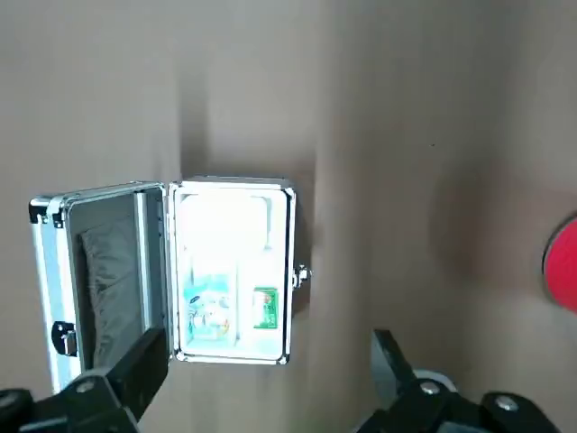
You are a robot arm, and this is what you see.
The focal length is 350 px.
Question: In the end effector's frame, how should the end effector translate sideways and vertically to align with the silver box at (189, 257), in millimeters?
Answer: It's 138 mm left and 42 mm down in the gripper's frame.

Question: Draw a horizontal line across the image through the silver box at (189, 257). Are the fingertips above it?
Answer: No.

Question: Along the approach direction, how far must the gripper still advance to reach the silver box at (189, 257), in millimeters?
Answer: Around 329 mm to go.

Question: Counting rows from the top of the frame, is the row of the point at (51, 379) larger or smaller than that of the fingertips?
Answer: The row number is larger for the point at (51, 379).

